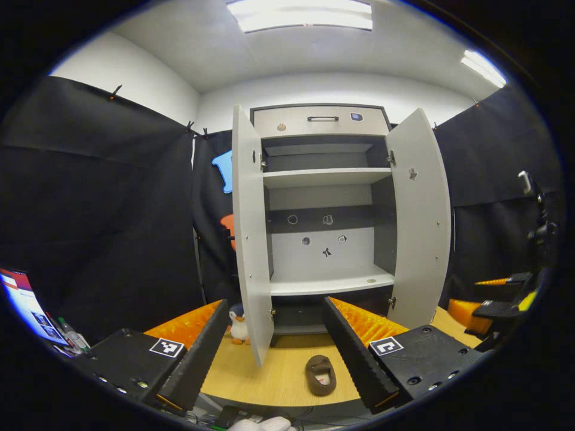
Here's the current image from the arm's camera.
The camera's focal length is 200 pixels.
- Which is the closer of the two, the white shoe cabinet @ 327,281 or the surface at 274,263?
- The white shoe cabinet @ 327,281 is nearer.
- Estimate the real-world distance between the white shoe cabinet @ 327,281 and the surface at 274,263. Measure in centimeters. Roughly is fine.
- Approximately 31cm.
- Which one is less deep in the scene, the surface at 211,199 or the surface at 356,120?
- I'd say the surface at 356,120.
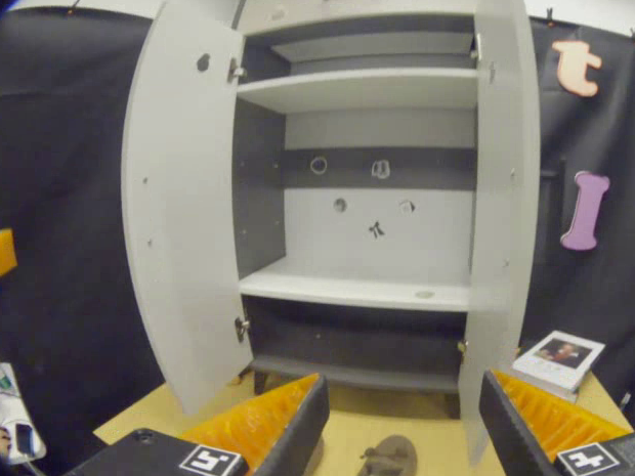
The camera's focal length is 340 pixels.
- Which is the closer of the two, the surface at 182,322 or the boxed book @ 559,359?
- The surface at 182,322 is nearer.
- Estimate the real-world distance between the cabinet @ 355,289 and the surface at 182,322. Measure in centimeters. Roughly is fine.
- Approximately 34cm.
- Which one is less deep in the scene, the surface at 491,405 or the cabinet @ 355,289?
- I'd say the surface at 491,405.
